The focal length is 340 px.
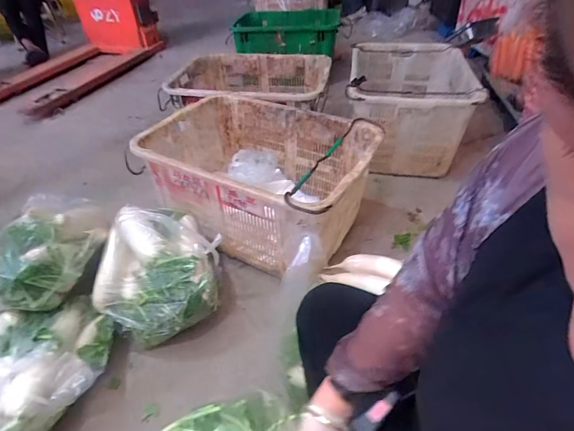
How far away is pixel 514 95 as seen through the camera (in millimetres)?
1561

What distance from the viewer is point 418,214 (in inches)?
49.95

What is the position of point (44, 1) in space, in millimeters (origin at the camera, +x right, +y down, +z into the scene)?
(-1520, -1335, 2061)

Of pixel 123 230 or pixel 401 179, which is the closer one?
pixel 123 230

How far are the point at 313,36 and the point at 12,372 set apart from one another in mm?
1869

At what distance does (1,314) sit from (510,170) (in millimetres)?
959

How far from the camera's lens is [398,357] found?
17.00 inches

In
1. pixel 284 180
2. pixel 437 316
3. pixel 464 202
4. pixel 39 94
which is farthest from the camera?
pixel 39 94

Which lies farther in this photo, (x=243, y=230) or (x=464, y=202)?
(x=243, y=230)

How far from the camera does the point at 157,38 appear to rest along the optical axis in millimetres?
2093

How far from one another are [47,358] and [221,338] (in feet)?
1.315

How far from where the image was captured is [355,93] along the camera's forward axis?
4.060 feet

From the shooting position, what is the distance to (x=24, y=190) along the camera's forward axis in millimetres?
1254

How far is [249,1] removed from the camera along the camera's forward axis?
222.1 cm

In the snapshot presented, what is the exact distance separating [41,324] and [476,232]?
0.860m

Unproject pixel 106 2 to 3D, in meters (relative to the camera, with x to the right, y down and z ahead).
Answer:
(-0.983, -1.154, 1.812)

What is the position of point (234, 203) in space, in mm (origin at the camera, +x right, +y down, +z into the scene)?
(-141, -33, 912)

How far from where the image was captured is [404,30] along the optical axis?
2479 millimetres

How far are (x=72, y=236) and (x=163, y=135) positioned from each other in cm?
40.1

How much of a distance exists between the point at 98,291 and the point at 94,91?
1404 mm

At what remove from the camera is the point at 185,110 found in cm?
114.2

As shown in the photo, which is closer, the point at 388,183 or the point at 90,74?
the point at 388,183

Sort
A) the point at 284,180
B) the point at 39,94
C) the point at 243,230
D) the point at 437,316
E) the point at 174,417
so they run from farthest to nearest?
the point at 39,94
the point at 284,180
the point at 243,230
the point at 174,417
the point at 437,316
